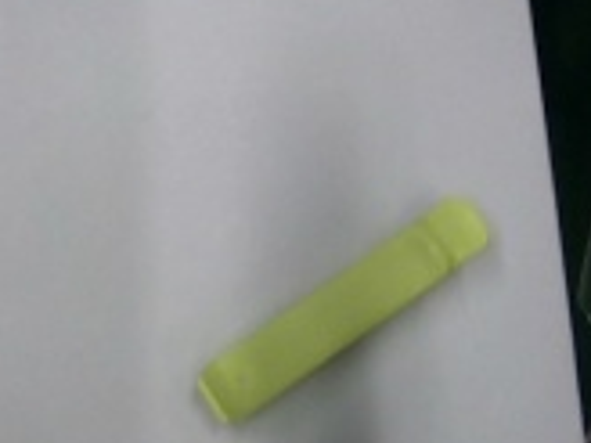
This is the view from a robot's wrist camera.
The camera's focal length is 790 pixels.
(1) need distance the stick at x=344, y=311 to point x=210, y=253
Use a full sentence.
Solution: The distance separating the stick at x=344, y=311 and point x=210, y=253 is roughly 34 millimeters.
(2) Tell me how far into the scene point x=243, y=135 sits, measured from the camera. Use a full sentence.
Solution: The estimated depth of point x=243, y=135 from the camera is 185 millimeters.
(3) What's the extra depth of point x=560, y=127 beyond the stick at x=344, y=311? Use a full sentence.
Solution: The front-to-back separation from the stick at x=344, y=311 back to point x=560, y=127 is 41 millimeters.
(4) Check whether the distance from the camera to point x=308, y=225 exceeds 290 millimeters.
Solution: no
(5) distance from point x=297, y=106 to point x=560, y=127? Use a full sentence.
Solution: In the real scene, point x=297, y=106 and point x=560, y=127 are separated by 68 millimeters, point to point.
(6) How far away from the viewer does point x=297, y=106 sit? Use a full sentence.
Solution: Point x=297, y=106 appears at a camera distance of 187 millimeters.
(7) Point x=344, y=441 is how far from point x=243, y=135? Use a full sentence.
Solution: Point x=243, y=135 and point x=344, y=441 sit about 72 millimeters from each other.
(8) If you stretched a string from point x=192, y=358 straight to point x=308, y=225, how long would it be? Use a full sentence.
Solution: Between point x=192, y=358 and point x=308, y=225, the distance is 39 millimeters.
